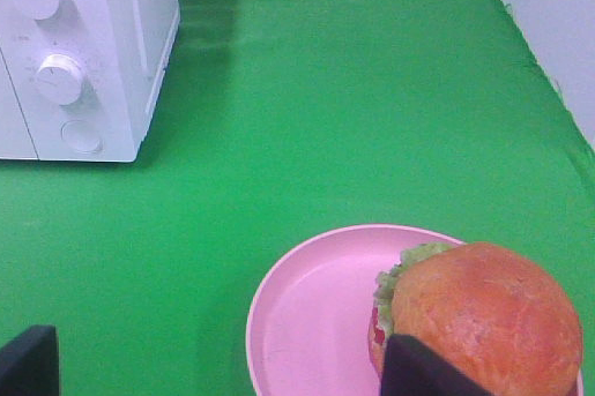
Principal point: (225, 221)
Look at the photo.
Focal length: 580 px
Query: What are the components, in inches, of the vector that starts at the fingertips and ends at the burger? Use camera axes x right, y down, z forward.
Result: 5.4, 0.6, 7.5
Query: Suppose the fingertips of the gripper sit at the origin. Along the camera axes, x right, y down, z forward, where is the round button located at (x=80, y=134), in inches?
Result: -5.1, -4.2, 15.7
